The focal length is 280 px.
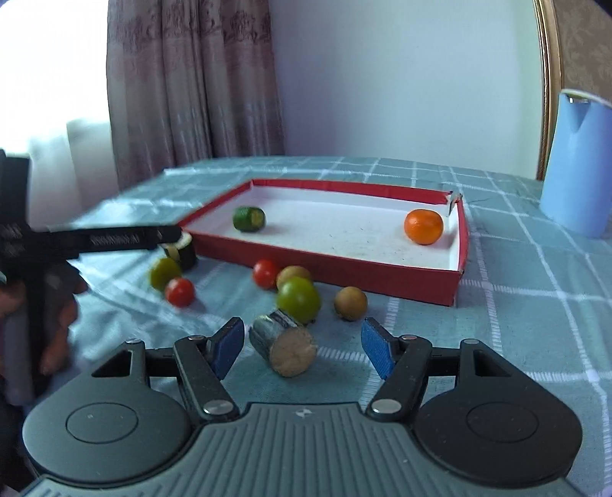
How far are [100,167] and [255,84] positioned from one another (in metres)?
0.826

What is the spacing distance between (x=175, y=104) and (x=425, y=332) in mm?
1094

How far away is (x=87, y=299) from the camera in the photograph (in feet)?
0.819

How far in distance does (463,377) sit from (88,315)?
309 mm

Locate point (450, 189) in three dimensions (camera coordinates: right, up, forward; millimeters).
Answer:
(262, 116, 452)

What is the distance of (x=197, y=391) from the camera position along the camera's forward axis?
61 mm

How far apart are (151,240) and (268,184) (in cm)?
27.7

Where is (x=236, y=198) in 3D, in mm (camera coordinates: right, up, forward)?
(-101, 87, 430)

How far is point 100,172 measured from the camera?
83.6 centimetres

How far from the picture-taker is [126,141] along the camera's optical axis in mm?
830

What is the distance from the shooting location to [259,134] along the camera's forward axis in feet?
4.407

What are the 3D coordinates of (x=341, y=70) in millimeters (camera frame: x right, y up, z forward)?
(173, 811, 1071)

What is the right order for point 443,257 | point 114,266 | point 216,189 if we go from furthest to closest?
point 216,189
point 114,266
point 443,257

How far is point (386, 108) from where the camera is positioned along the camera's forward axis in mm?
1048

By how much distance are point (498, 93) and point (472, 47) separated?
19.6 centimetres

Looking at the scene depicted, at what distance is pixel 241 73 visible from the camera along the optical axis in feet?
3.733

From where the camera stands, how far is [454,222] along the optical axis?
0.309m

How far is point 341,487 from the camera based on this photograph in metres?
0.035

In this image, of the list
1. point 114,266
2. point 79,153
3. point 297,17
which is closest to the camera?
point 114,266

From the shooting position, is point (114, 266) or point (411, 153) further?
point (411, 153)

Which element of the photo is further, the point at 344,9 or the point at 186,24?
the point at 344,9

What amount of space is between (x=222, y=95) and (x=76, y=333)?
3.678ft

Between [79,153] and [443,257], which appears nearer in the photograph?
[443,257]
